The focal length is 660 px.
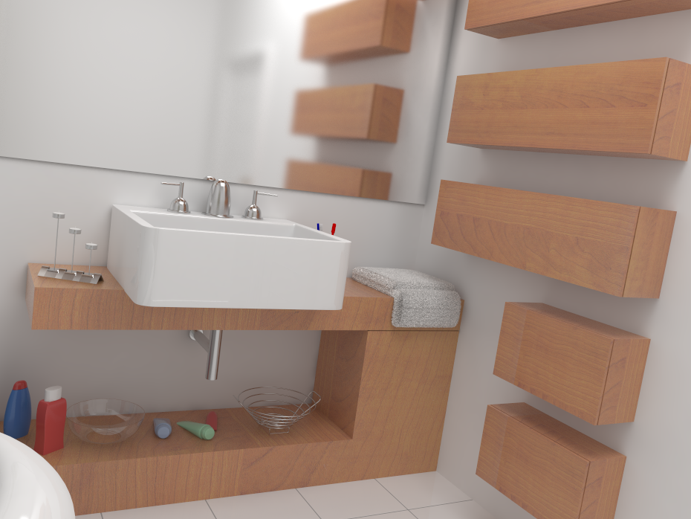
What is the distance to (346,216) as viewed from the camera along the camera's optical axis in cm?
266

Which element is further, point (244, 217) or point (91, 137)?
point (244, 217)

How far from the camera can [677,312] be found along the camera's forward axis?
5.89ft

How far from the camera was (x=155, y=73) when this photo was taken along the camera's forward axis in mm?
2204

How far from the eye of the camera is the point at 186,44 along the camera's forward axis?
224 cm

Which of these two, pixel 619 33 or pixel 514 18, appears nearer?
pixel 619 33

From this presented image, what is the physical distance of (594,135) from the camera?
1865mm

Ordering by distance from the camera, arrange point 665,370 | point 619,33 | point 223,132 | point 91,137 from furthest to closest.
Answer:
point 223,132
point 91,137
point 619,33
point 665,370

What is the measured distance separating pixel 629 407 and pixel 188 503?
140 cm

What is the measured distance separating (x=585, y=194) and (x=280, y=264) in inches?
38.8

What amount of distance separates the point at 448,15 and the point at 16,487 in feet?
7.85

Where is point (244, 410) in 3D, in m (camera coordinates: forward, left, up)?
(2.57, 0.40, -0.59)

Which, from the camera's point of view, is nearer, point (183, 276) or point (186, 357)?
point (183, 276)

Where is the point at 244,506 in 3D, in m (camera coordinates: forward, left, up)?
(2.19, 0.33, -0.82)

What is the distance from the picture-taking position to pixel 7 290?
2.12m

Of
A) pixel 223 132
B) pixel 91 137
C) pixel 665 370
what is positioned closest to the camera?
pixel 665 370

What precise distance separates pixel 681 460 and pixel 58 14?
222 cm

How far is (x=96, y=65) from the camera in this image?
2115 mm

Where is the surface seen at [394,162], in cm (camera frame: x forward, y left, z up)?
(271, -20, 40)

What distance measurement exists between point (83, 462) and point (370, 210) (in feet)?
4.63

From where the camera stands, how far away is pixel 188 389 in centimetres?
248

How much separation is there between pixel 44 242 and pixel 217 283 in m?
0.69

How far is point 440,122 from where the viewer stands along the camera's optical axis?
2767mm
